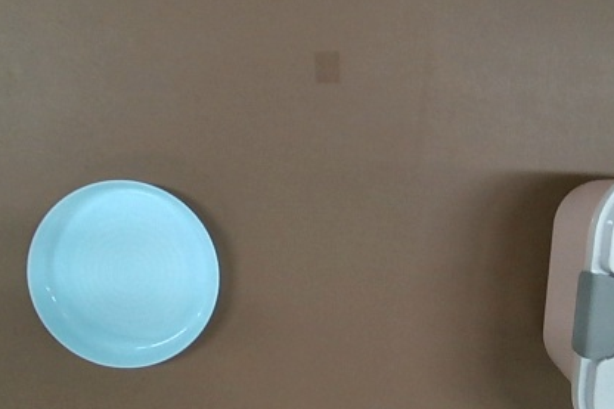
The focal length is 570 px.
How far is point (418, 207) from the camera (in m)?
0.56
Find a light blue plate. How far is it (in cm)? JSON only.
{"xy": [124, 276], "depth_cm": 56.8}
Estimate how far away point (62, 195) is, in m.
0.56
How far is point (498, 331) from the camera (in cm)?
57.9
